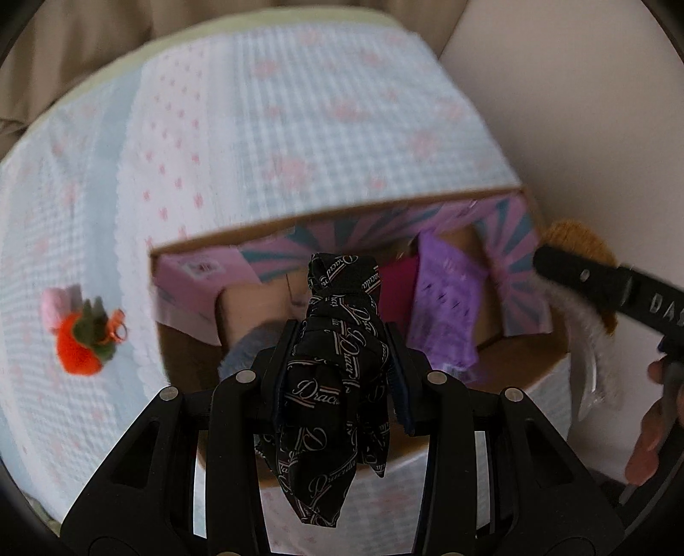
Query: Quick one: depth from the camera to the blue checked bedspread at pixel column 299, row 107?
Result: about 38 cm
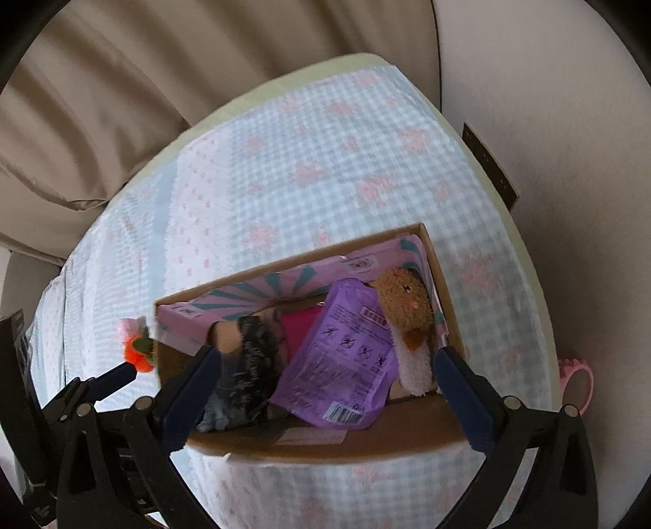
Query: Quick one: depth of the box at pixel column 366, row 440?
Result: about 17 cm
